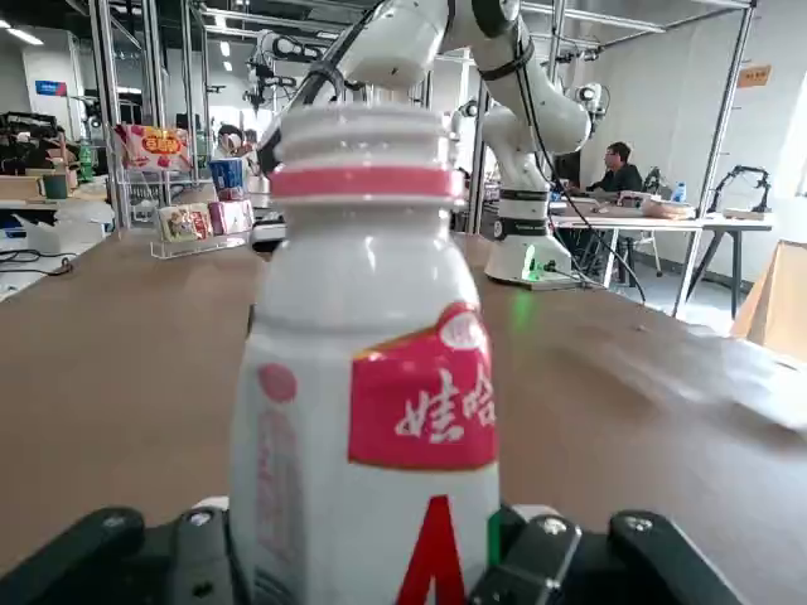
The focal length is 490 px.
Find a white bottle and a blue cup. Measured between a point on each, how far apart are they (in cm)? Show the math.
White bottle: pixel (366, 469), depth ≈ 8.4 cm
Blue cup: pixel (228, 170), depth ≈ 130.3 cm
Difference in the image plane ≈ 61.3 cm
Depth difference = 130.3 - 8.4 = 121.9 cm
Distance = √(difference in the image plane² + depth difference²) = √(61.3² + 121.9²) = 136.4 cm
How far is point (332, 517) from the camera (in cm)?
8.6
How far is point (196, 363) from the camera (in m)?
0.618
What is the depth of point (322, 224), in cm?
9.1
